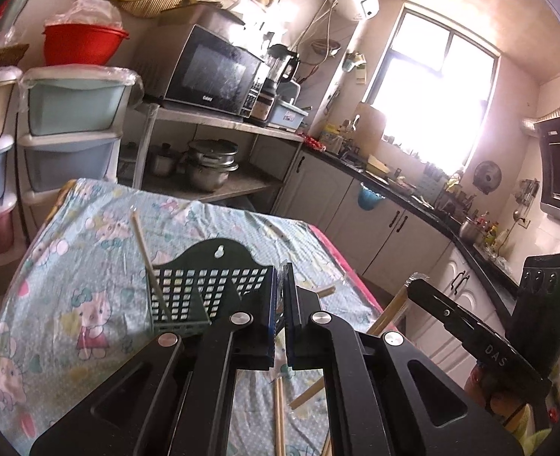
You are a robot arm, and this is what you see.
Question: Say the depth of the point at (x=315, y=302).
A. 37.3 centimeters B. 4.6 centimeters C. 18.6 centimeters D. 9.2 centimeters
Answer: D. 9.2 centimeters

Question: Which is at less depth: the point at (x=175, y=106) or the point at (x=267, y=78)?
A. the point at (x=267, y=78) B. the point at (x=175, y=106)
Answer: B. the point at (x=175, y=106)

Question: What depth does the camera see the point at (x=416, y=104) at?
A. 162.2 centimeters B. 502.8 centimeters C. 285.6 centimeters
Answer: A. 162.2 centimeters

